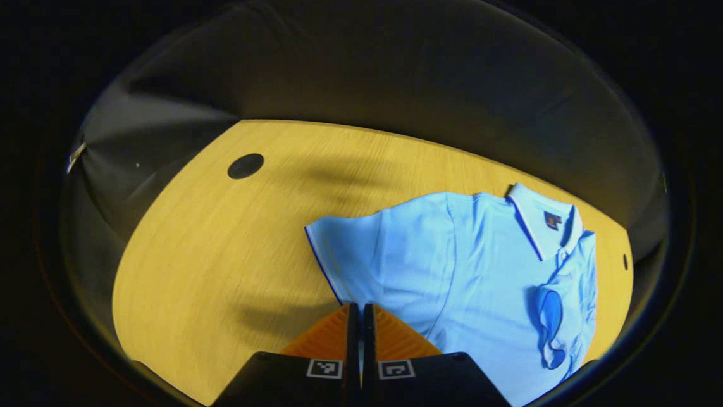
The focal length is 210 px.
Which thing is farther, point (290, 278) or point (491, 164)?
point (491, 164)

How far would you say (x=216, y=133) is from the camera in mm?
286

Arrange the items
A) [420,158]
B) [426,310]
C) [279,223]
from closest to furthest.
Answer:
[426,310]
[279,223]
[420,158]

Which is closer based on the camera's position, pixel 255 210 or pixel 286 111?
pixel 255 210

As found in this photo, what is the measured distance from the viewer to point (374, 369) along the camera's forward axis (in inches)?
2.14

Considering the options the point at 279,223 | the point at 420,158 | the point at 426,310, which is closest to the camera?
the point at 426,310

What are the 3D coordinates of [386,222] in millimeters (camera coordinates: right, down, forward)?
(22, 19, 177)

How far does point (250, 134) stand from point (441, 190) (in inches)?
11.28

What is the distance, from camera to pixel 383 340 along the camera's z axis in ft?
0.269

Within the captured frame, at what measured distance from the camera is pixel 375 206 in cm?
19.0

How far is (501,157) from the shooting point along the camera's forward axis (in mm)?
227

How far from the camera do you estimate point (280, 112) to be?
10.35 inches

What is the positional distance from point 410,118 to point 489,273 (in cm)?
21.3

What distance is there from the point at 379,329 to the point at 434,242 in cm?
10.1

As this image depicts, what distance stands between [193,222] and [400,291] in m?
0.223

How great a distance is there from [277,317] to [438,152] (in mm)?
266

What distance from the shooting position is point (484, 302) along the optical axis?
0.134 m

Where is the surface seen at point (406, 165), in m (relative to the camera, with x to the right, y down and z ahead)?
(0.050, -0.049, 0.221)

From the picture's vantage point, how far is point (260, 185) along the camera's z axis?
0.650 feet

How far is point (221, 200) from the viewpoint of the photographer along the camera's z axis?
0.183 meters

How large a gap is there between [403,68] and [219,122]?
12.71 inches

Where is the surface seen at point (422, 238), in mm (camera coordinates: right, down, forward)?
(54, 35, 169)

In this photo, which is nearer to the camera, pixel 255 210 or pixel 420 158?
pixel 255 210
